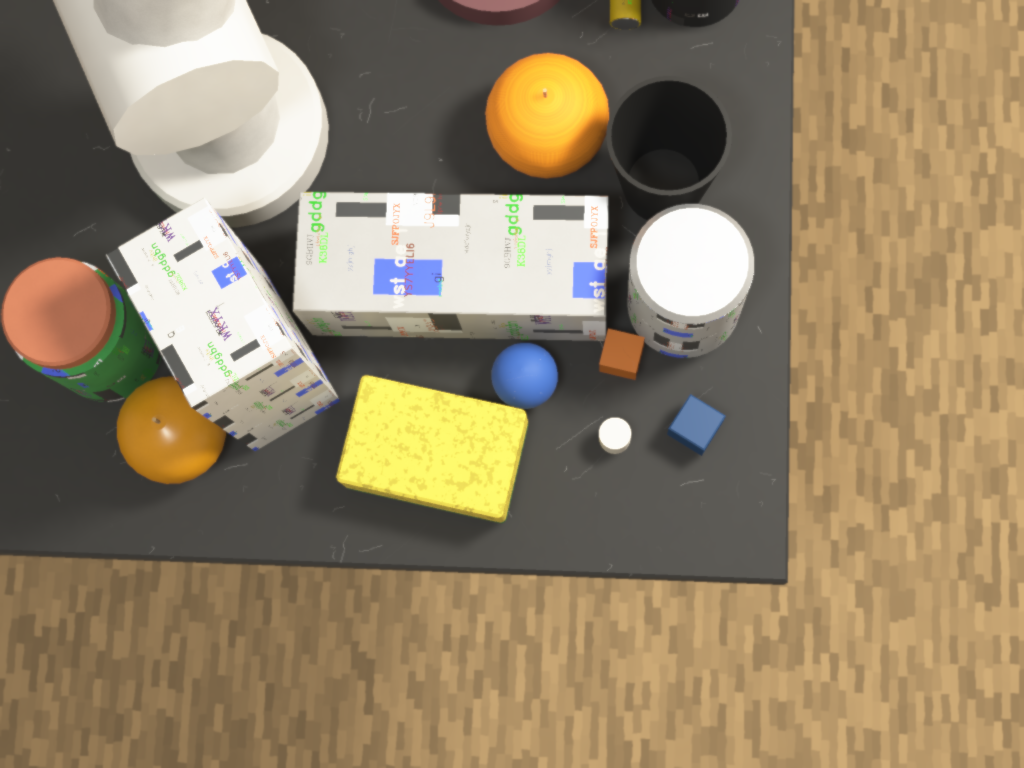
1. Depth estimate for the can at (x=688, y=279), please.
0.98 meters
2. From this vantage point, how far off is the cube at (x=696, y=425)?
1.04 meters
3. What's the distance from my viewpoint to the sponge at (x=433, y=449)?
1.04 meters
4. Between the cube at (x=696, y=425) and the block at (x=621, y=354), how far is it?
0.07 meters
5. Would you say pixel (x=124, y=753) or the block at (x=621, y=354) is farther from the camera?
Pixel (x=124, y=753)
